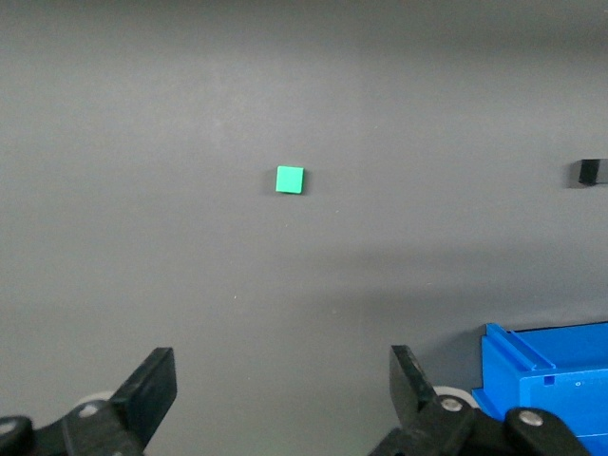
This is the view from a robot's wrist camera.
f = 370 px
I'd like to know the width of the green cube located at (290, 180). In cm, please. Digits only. 4.1
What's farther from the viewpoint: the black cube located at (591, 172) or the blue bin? black cube
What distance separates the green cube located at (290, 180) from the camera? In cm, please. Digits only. 52.4
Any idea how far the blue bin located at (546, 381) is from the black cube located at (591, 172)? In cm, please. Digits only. 30.3
